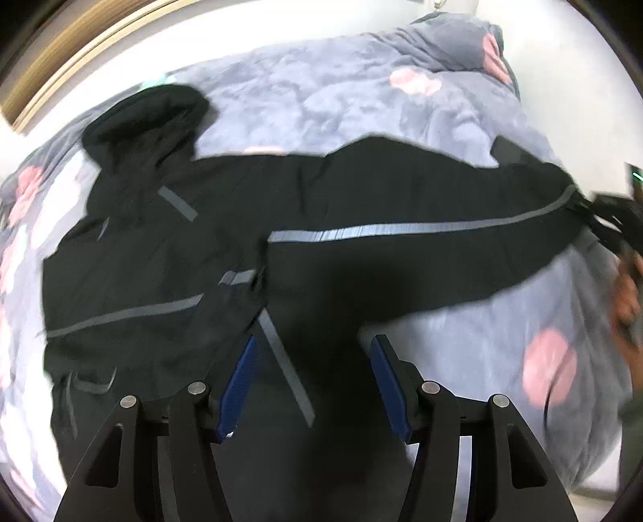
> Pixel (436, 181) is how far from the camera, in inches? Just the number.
10.3
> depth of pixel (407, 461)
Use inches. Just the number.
6.5
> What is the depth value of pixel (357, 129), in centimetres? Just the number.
33.9
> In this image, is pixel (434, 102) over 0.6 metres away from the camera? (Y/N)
N
